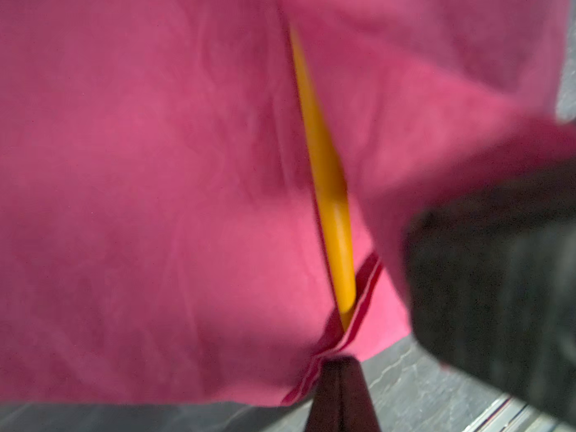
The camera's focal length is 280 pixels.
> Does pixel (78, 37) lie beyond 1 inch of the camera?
Yes
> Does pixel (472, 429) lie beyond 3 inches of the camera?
Yes
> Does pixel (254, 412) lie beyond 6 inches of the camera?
No
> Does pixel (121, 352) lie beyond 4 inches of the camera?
No
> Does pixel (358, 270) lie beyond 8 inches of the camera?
No
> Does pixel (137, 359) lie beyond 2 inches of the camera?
Yes
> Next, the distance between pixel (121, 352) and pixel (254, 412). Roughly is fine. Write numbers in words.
Two inches
